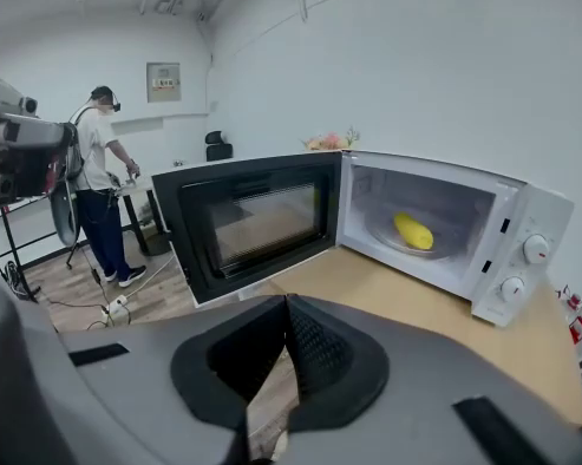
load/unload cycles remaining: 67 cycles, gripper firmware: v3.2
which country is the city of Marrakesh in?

Morocco

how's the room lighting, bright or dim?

bright, fairly even

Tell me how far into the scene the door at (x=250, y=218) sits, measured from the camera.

307 mm

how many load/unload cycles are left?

There are 67 cycles left.

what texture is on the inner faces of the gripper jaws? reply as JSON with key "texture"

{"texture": "small raised bumps in a grid"}

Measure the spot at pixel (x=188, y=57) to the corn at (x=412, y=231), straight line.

3106 mm

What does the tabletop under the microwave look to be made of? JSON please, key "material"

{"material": "wood or wood laminate"}

